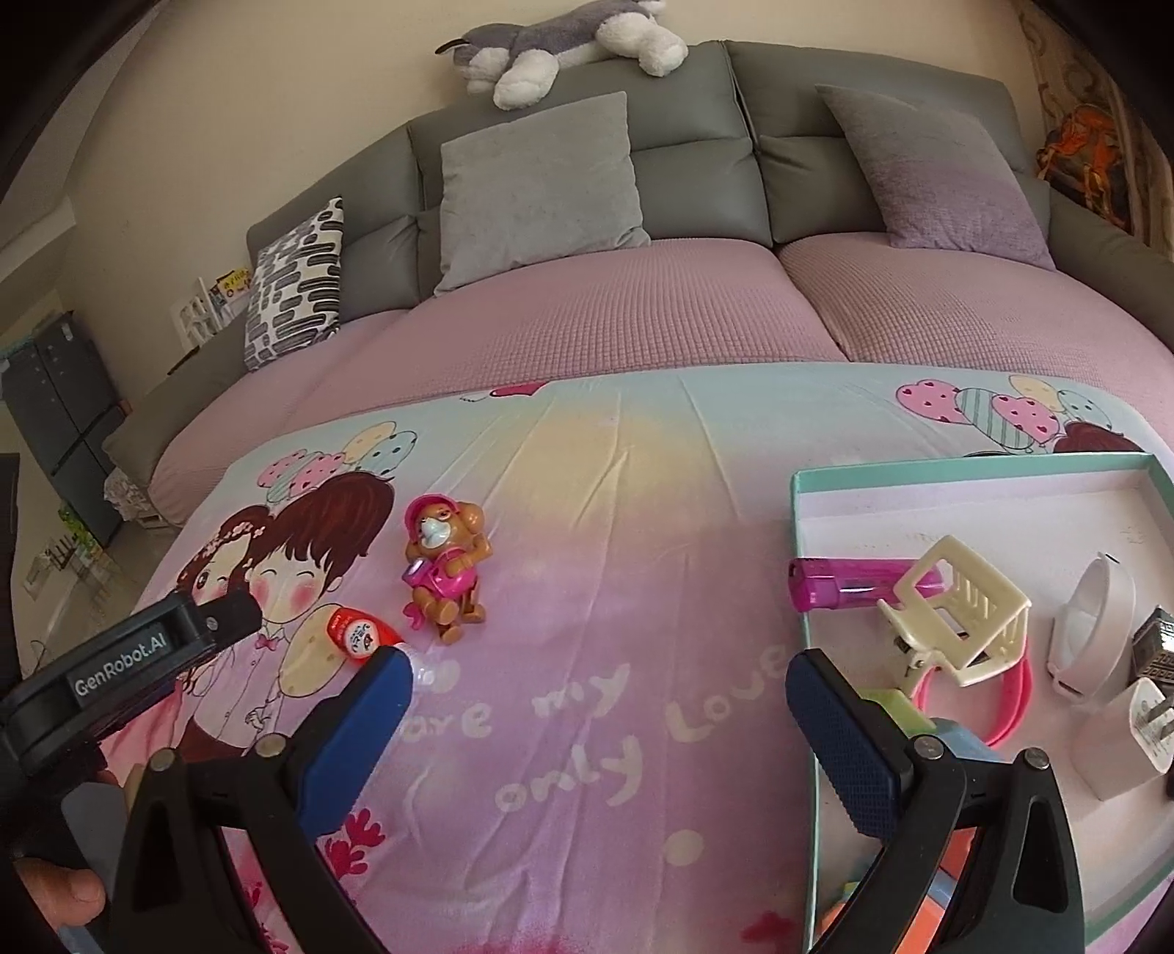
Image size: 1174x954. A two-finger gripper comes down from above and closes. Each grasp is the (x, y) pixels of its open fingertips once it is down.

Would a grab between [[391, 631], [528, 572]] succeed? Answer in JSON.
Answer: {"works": false, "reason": "blocked"}

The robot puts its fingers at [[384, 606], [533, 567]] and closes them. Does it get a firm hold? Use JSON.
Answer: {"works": true}

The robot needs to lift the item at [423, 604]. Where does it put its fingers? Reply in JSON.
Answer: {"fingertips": [[402, 588], [520, 554]]}

